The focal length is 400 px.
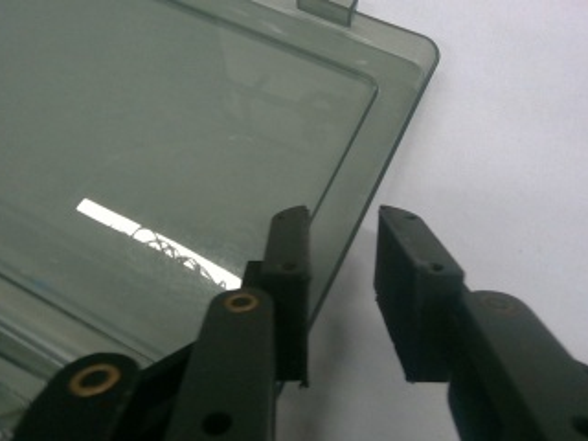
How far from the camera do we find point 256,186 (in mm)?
133

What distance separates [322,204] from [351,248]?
0.017 meters

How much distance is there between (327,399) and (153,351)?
0.053 m

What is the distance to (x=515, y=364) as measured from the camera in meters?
0.054

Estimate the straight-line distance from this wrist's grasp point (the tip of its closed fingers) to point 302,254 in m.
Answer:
0.033

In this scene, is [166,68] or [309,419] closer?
[309,419]

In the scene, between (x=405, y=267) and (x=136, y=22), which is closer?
(x=405, y=267)

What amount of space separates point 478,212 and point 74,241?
0.436 ft

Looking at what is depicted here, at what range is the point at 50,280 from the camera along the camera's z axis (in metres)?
0.136

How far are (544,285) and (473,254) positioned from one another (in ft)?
0.074

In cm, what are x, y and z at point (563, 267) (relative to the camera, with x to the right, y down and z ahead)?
(8.1, 1.4, 11.7)

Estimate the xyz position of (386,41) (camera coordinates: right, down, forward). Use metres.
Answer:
(0.032, -0.061, 0.135)

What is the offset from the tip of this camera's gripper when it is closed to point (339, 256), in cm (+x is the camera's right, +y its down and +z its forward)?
(0.2, 0.5, 1.3)

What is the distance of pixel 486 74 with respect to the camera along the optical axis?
12.8cm

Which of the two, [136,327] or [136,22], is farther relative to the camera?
[136,22]

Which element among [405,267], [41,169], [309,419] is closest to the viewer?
[405,267]

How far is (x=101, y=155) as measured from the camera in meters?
0.140

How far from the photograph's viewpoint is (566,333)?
11.4cm

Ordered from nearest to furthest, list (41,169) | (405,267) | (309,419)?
(405,267)
(309,419)
(41,169)

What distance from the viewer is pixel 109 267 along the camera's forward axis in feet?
0.439

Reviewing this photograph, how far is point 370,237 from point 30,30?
5.85 inches

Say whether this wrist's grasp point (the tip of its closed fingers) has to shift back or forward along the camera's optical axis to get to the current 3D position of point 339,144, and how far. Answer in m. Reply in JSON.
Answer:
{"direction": "forward", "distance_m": 0.019}

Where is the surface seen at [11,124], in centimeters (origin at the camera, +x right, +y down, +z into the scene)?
(-10.2, -3.5, 14.6)

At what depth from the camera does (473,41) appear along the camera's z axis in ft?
0.429

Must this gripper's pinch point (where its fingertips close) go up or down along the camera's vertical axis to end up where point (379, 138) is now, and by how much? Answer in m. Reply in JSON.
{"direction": "up", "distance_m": 0.033}

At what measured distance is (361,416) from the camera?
0.118m
